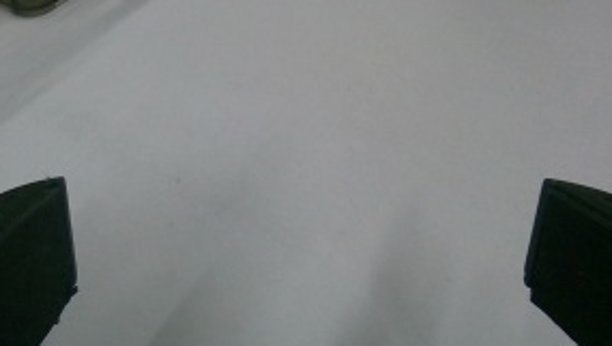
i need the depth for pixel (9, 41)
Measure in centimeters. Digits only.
17.6

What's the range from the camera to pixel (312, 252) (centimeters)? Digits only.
14.3

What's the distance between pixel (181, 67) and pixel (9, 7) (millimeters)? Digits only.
83

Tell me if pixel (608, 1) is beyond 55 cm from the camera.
Nope.

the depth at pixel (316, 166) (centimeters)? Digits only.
16.4

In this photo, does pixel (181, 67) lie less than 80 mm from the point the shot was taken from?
Nope.

